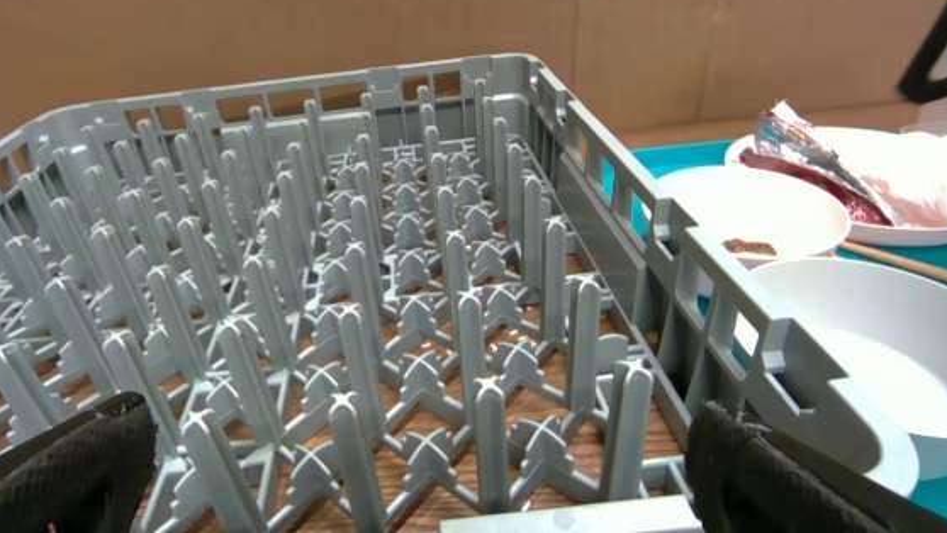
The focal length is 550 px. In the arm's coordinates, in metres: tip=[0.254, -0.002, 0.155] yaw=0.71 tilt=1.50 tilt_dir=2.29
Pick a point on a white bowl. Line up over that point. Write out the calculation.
White bowl: pixel (881, 314)
Where the gripper would land: below the picture
Gap right in the picture: about 0.238 m
Gap up in the picture: about 0.168 m
Picture right, in the arm's axes = (cos(yaw), sin(yaw)) = (cos(0.71), sin(0.71)) = (0.758, 0.652)
Picture up, in the arm's axes = (-sin(yaw), cos(yaw)) = (-0.652, 0.758)
Move = gap right * picture right + gap up * picture up = 0.238 * (0.758, 0.652) + 0.168 * (-0.652, 0.758) = (0.071, 0.283) m
Goal = tip + move = (0.254, -0.002) + (0.071, 0.283) = (0.325, 0.281) m
Distance to move = sqrt(0.071^2 + 0.283^2) = 0.292 m
Lined up to begin with (within 0.02 m)? 0.292 >= 0.02, so no
